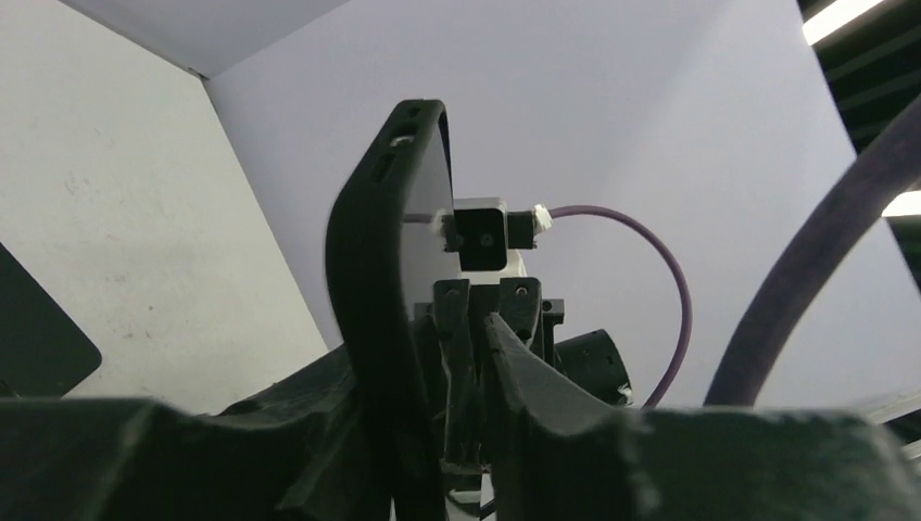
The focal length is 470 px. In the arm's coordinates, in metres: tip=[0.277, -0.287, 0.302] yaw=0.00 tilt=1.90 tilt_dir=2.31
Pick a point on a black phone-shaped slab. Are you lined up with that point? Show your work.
Black phone-shaped slab: at (49, 355)
Going straight down, the gripper lands: left of the image
Offset right in the image ≈ -0.071 m (measured in the arm's xy plane; from this camera angle, the point appears right of the landing spot)
Offset up in the image ≈ 0.158 m
Image right, in the arm's axes = (cos(yaw), sin(yaw)) = (cos(0.00), sin(0.00)) = (1.000, 0.000)
Image up, in the arm's axes = (-sin(yaw), cos(yaw)) = (0.000, 1.000)
Move = offset right × image right + offset up × image up = -0.071 × (1.000, 0.000) + 0.158 × (0.000, 1.000) = (-0.071, 0.158) m
Goal = tip + move = (0.277, -0.287) + (-0.071, 0.158) = (0.206, -0.129) m
Distance to move = √((-0.071)² + 0.158²) = 0.173 m
Lined up (within 0.02 m)? 0.173 ≥ 0.02, so no
